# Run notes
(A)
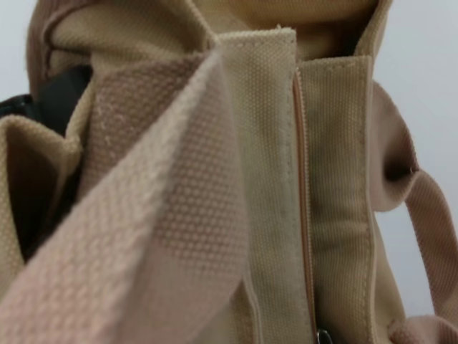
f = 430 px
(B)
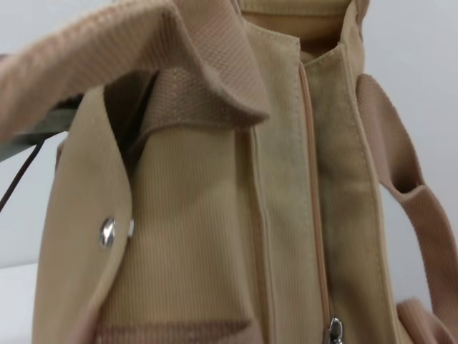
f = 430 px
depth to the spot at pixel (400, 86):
0.52 m.
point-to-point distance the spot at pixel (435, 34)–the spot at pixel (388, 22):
0.06 m.
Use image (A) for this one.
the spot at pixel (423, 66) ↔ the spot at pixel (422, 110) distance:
0.05 m.
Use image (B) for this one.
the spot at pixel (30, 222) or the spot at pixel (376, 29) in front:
The spot at pixel (376, 29).
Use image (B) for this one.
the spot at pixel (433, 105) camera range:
0.50 m.
